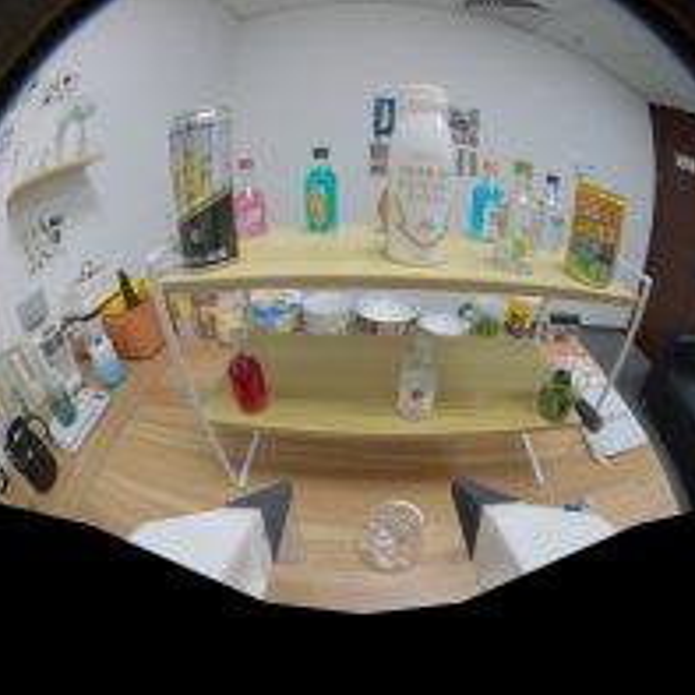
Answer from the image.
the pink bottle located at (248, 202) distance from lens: 31.5 cm.
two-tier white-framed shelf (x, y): (393, 262)
